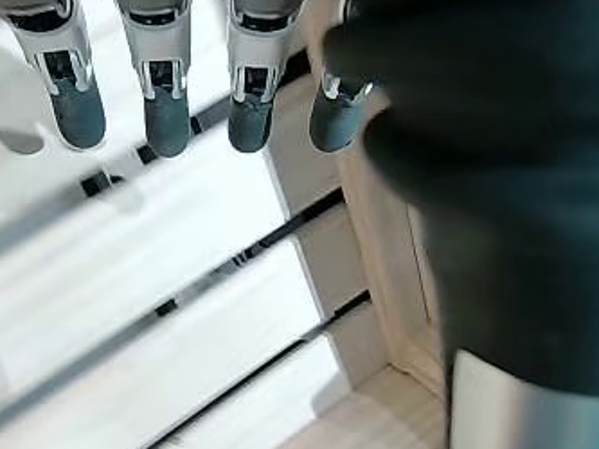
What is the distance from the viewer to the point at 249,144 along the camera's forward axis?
19.2cm

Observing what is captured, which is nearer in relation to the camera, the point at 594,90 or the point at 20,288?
the point at 594,90

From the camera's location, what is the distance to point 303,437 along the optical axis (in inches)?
13.76

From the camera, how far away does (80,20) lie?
12.7cm

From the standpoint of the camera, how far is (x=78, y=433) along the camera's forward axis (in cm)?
27.4

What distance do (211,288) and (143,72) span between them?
152 millimetres

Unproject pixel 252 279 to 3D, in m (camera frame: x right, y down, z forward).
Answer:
(-0.025, 0.030, 0.299)

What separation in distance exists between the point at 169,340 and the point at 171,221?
6.7 cm

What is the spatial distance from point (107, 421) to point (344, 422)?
0.487 ft

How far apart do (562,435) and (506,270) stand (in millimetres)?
20

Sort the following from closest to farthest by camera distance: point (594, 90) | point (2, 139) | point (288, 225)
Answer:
point (594, 90)
point (2, 139)
point (288, 225)

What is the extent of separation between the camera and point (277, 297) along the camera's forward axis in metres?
0.31

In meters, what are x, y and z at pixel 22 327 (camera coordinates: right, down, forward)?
(-0.124, 0.046, 0.236)

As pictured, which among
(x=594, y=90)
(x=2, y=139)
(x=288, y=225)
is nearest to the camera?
(x=594, y=90)

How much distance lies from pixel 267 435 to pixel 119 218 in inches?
7.09

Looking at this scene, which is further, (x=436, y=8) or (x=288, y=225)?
(x=288, y=225)

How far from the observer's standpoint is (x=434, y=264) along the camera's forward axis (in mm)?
63

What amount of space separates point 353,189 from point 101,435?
0.616 feet

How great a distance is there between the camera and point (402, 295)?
341 millimetres

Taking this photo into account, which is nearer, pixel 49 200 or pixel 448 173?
pixel 448 173

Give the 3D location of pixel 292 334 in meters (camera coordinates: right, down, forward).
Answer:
(-0.005, 0.066, 0.331)

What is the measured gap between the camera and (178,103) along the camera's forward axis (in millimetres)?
165

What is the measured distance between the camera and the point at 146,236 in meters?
0.25
